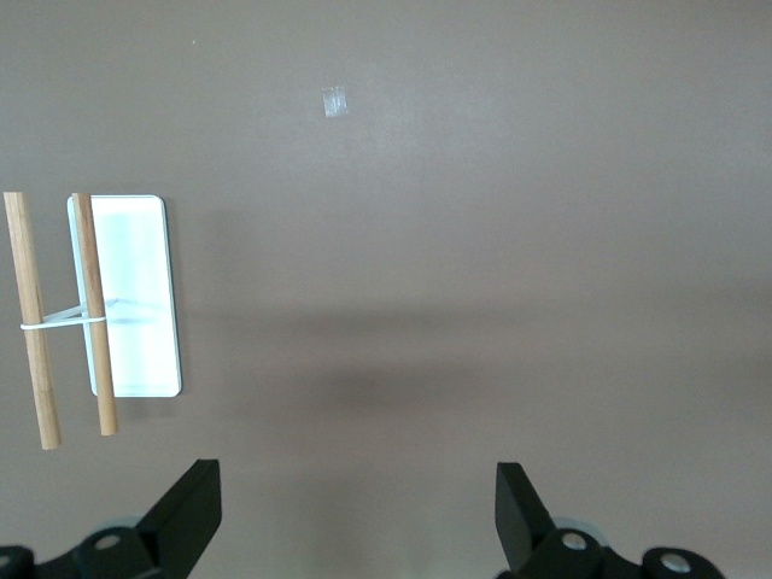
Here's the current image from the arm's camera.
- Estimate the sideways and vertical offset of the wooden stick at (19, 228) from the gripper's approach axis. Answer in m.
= left: 0.315, up: 0.099
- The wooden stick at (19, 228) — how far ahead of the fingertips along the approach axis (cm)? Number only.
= 25.1
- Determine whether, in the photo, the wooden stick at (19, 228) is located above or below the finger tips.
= above
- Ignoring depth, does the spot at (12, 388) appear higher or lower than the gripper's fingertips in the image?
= higher
